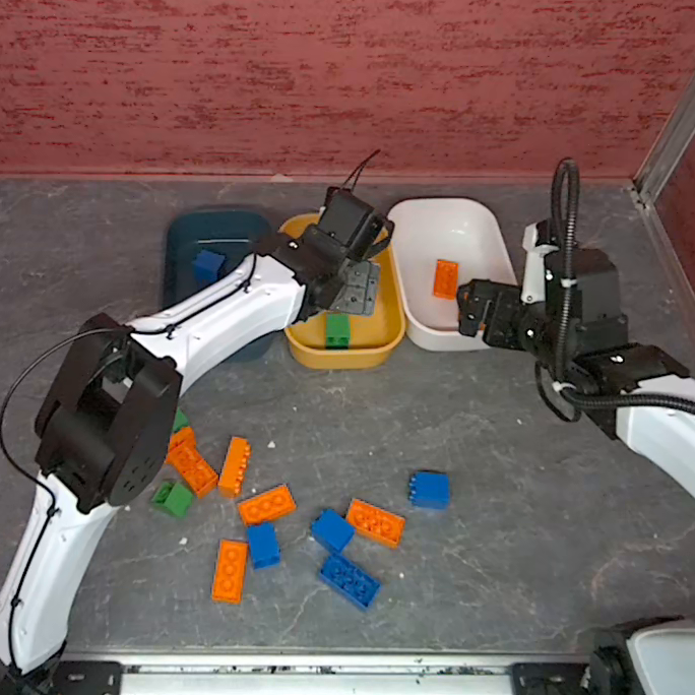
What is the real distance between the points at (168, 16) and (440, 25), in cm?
38.1
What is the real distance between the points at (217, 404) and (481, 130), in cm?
60.9
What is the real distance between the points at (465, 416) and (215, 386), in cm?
33.4
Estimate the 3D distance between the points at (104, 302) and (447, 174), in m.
0.62
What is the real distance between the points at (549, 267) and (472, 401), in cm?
34.7
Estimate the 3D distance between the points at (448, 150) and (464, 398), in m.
0.43
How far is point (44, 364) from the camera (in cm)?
102.5
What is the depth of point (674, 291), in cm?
112.1
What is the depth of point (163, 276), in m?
1.03
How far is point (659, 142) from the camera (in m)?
1.20
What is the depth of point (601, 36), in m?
1.05
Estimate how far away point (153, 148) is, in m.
1.23
